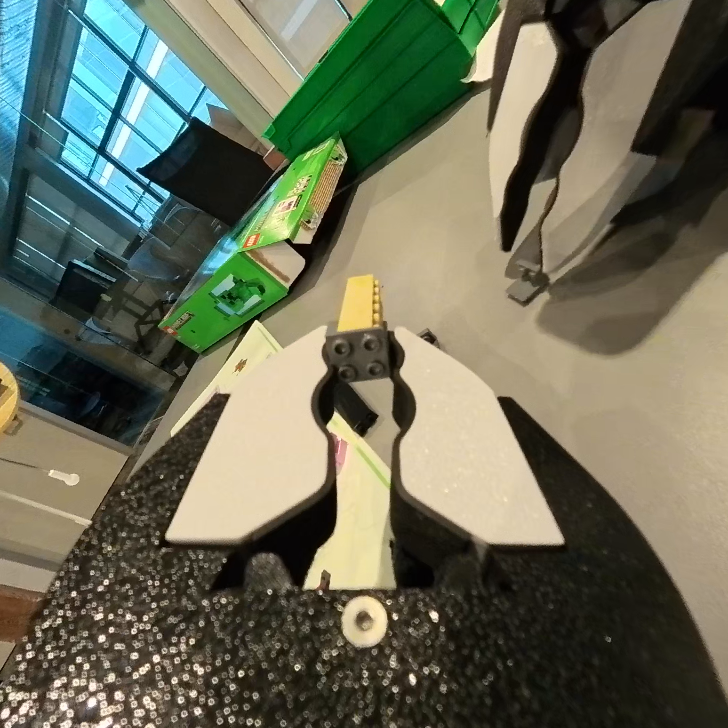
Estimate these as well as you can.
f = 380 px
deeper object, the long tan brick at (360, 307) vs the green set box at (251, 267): The green set box.
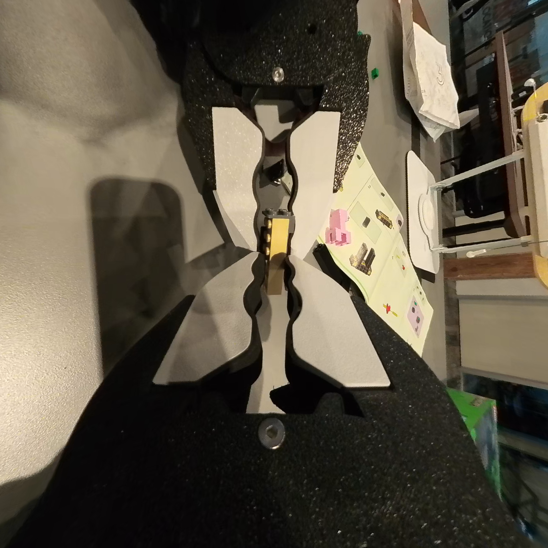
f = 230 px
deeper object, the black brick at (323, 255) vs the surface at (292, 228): The black brick at (323, 255).
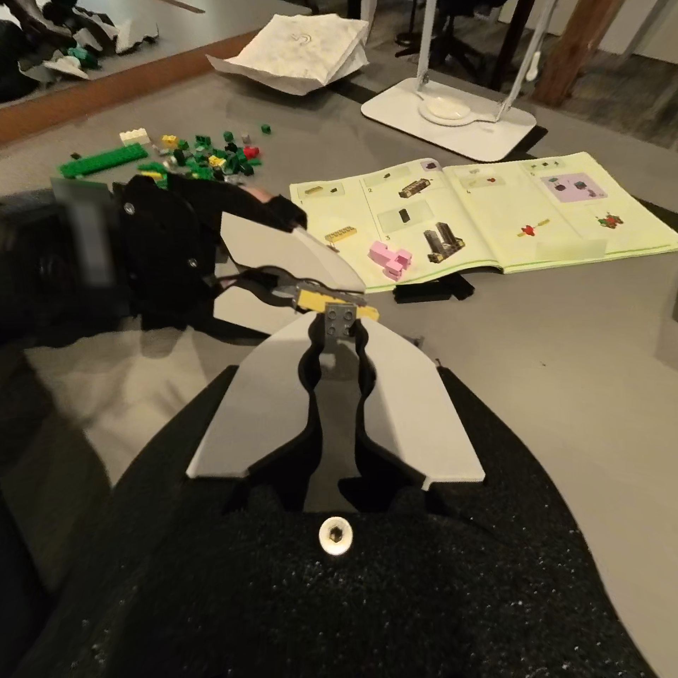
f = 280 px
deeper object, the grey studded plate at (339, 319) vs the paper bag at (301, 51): The paper bag.
